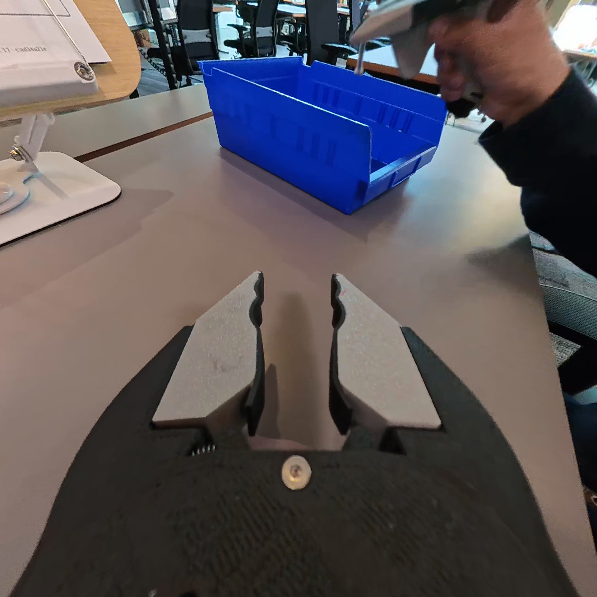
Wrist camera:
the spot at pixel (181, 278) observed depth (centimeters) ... 23
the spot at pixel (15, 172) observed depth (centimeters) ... 30
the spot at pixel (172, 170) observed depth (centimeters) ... 35
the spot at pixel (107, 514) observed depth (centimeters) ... 5
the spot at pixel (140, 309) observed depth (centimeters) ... 21
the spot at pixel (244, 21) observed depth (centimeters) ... 323
